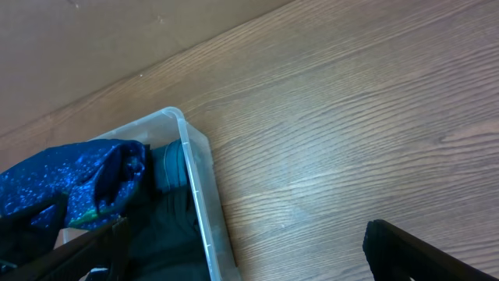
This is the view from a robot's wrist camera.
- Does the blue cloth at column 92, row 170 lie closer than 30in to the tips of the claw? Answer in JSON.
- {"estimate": true}
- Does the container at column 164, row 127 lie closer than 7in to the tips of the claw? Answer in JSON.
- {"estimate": false}
